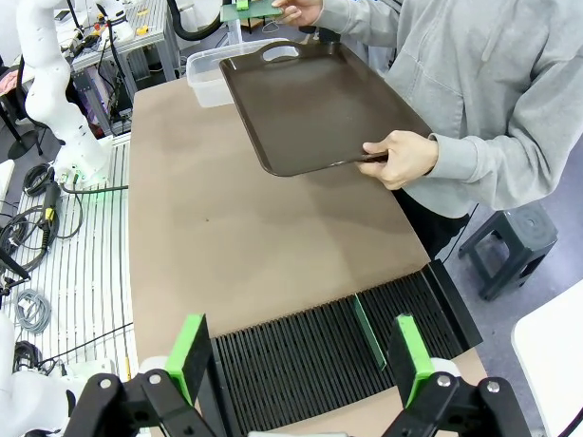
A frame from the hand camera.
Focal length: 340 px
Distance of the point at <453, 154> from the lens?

473 millimetres

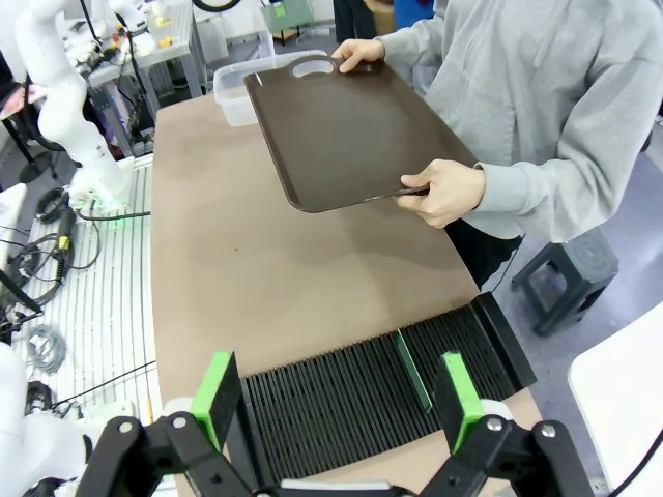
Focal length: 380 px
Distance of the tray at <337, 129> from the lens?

580 millimetres

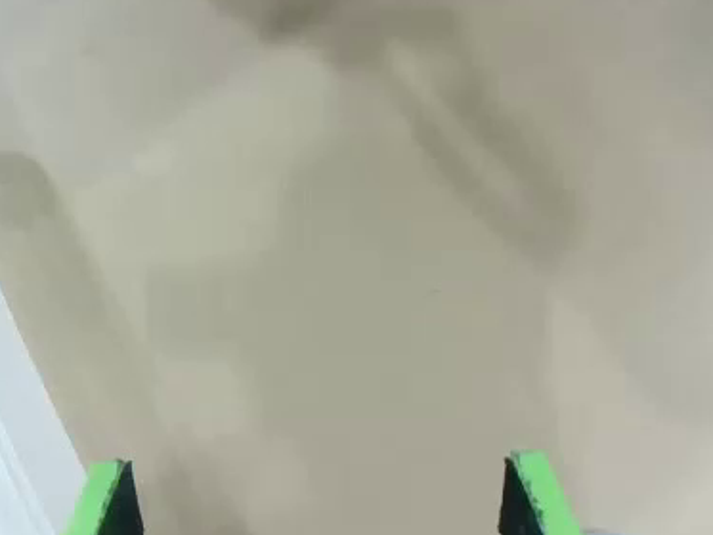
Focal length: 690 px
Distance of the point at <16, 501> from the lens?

163 millimetres

